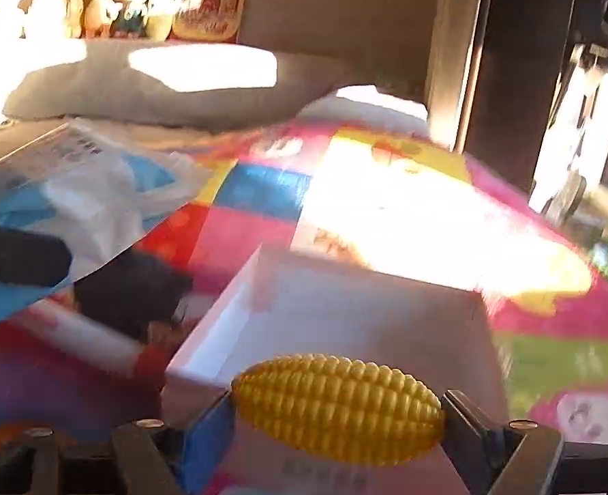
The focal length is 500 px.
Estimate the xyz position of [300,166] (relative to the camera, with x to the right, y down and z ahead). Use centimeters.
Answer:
(-0.4, -10.0, 62.8)

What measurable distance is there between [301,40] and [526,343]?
141.3 centimetres

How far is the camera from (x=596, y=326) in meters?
0.45

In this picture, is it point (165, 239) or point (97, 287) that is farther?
point (165, 239)

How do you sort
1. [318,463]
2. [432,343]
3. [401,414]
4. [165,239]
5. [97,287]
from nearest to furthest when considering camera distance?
[401,414] → [318,463] → [97,287] → [432,343] → [165,239]

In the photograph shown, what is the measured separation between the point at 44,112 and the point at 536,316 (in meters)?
1.68

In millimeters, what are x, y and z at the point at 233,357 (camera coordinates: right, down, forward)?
(-55, 84, 385)

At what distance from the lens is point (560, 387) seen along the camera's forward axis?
38.3cm

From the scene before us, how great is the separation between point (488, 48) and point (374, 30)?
0.44 metres

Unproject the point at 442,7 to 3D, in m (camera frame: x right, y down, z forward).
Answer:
(0.347, -0.627, 1.181)

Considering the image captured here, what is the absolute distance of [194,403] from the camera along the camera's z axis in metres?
0.26

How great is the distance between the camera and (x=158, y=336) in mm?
358

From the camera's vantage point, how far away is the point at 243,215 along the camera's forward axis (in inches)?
21.87

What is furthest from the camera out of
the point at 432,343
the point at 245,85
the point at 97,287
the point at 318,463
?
the point at 245,85

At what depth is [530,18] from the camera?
119.0 centimetres

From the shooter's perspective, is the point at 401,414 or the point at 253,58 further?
the point at 253,58

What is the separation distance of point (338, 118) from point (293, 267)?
0.50 m

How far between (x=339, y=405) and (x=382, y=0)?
1.65 meters

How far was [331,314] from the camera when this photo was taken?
1.433 ft

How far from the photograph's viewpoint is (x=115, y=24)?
1.64 metres

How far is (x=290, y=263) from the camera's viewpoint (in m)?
0.43

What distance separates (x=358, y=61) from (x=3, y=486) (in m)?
1.64
